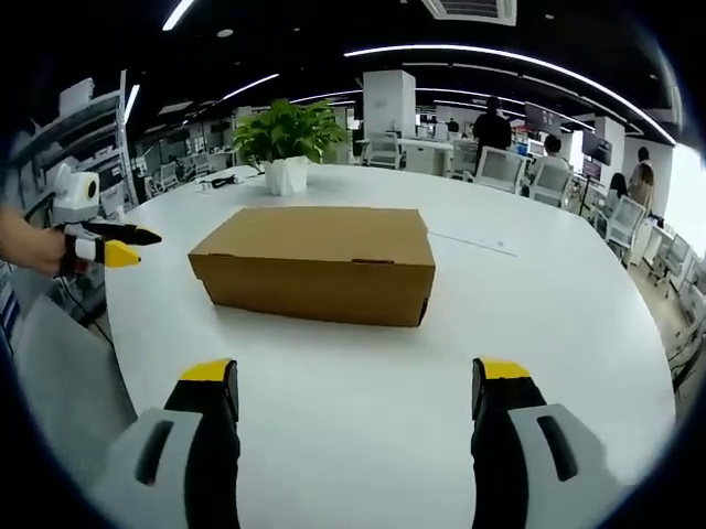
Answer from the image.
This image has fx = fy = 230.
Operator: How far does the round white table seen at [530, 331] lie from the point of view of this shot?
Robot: Approximately 23.5 cm
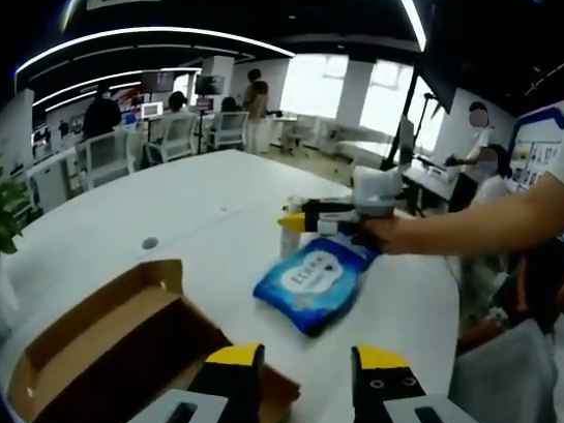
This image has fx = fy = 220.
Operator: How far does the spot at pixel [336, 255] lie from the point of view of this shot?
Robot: Approximately 36.7 cm
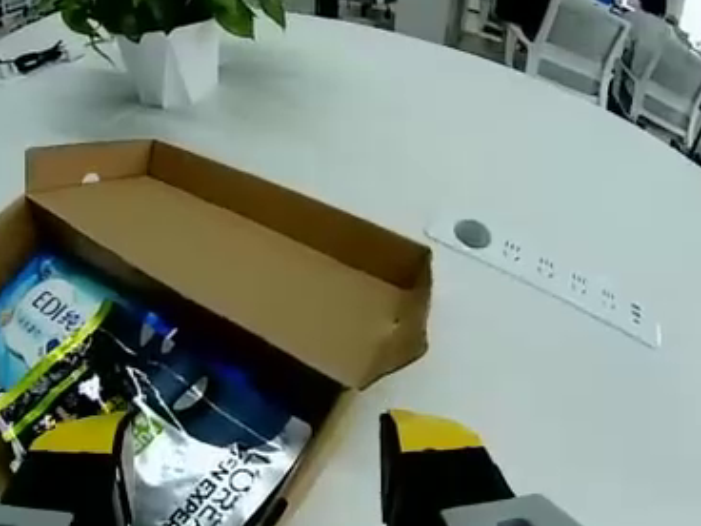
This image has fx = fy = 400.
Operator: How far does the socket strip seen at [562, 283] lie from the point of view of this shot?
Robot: Approximately 37.1 cm
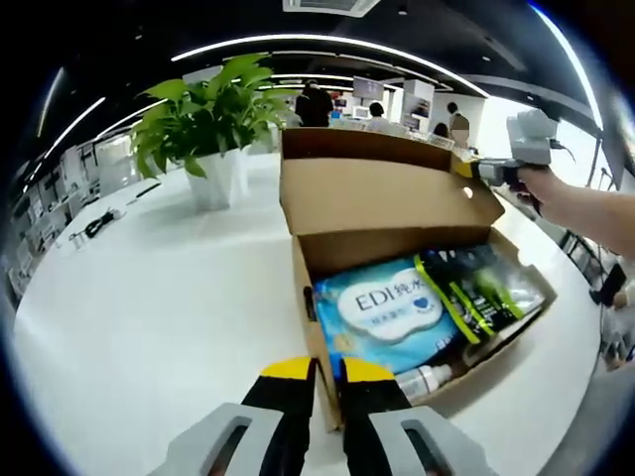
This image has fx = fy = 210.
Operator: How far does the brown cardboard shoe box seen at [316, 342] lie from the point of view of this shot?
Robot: Approximately 11.3 cm
